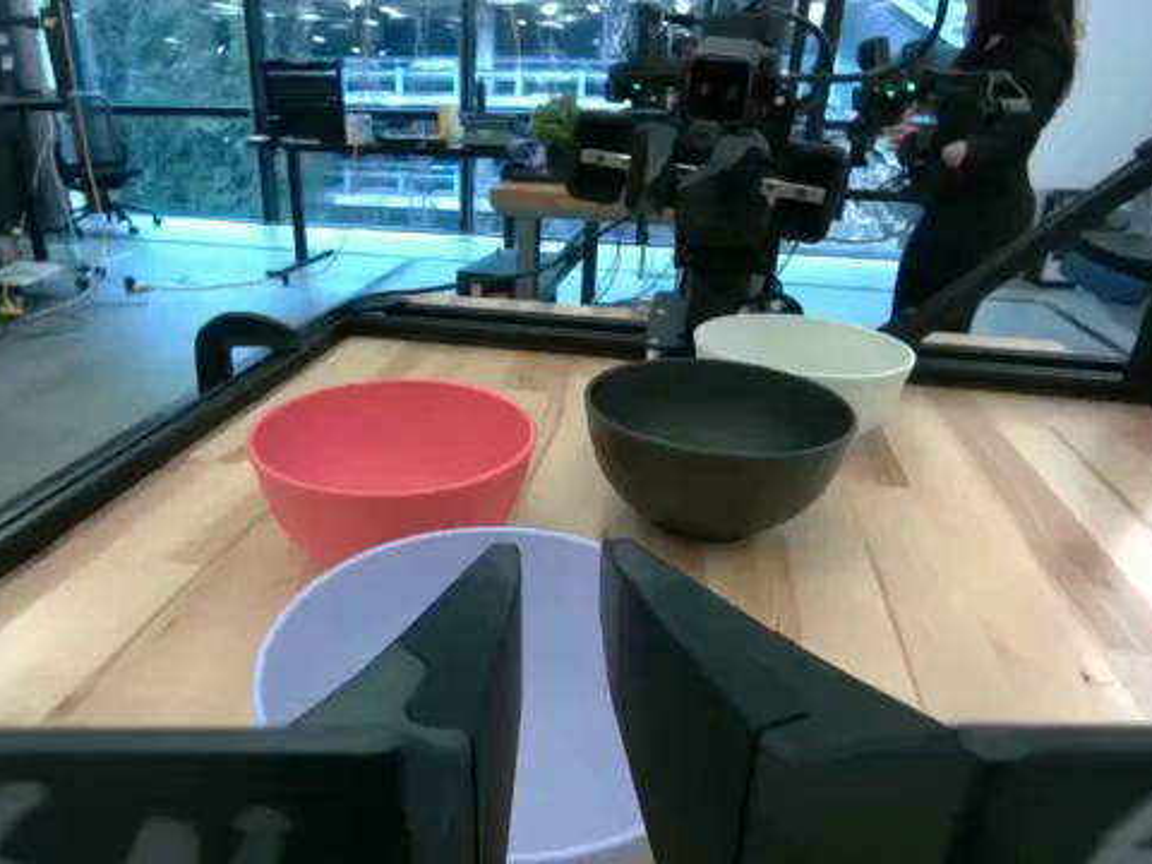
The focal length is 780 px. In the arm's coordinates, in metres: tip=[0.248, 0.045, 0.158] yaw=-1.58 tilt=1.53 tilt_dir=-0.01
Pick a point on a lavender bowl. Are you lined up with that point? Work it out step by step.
Lavender bowl: pixel (363, 622)
Where the gripper would land if lowered straight down: below the picture
Gap right in the picture ≈ -0.051 m
Gap up in the picture ≈ 0.139 m
Picture right, in the arm's axes = (cos(yaw), sin(yaw)) = (cos(-1.58), sin(-1.58)) = (-0.009, -1.000)
Picture up, in the arm's axes = (-sin(yaw), cos(yaw)) = (1.000, -0.009)
Move = gap right × picture right + gap up × picture up = -0.051 × (-0.009, -1.000) + 0.139 × (1.000, -0.009) = (0.139, 0.050) m
Goal = tip + move = (0.248, 0.045) + (0.139, 0.050) = (0.387, 0.095) m
Length of the move = √(0.139² + 0.050²) = 0.148 m
Lined up (within 0.02 m)? 0.148 ≥ 0.02, so no
